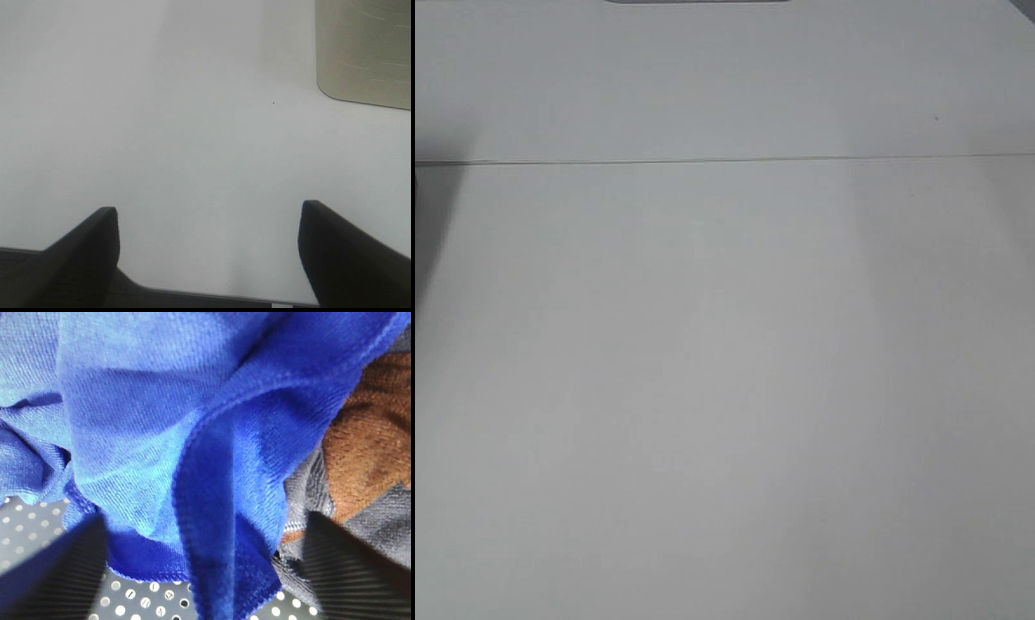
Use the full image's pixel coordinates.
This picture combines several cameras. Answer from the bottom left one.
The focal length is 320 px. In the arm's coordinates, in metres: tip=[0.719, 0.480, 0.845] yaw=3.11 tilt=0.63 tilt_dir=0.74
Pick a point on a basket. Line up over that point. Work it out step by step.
Basket: pixel (26, 512)
Where the gripper would land: (237, 478)
Offset right in the image ≈ -0.126 m
Offset up in the image ≈ -0.070 m
Image right, in the arm's axes = (cos(yaw), sin(yaw)) = (cos(3.11), sin(3.11)) = (-1.000, 0.032)
Image up, in the arm's axes = (-sin(yaw), cos(yaw)) = (-0.032, -1.000)
Move = offset right * image right + offset up * image up = -0.126 * (-1.000, 0.032) + (-0.070) * (-0.032, -1.000) = (0.128, 0.066) m
New position = tip + move = (0.719, 0.480) + (0.128, 0.066) = (0.847, 0.546) m
Length of the move = sqrt(0.128^2 + 0.066^2) = 0.144 m
Already lined up (within 0.02 m)? 0.144 >= 0.02, so no
